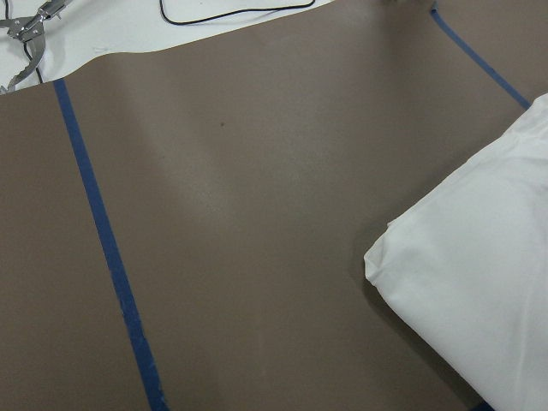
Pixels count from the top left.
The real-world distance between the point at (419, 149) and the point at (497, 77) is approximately 0.137 m.
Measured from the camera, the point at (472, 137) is 0.360 m away.
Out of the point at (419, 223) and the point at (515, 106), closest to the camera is the point at (419, 223).
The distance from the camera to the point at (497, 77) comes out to 0.402 m.
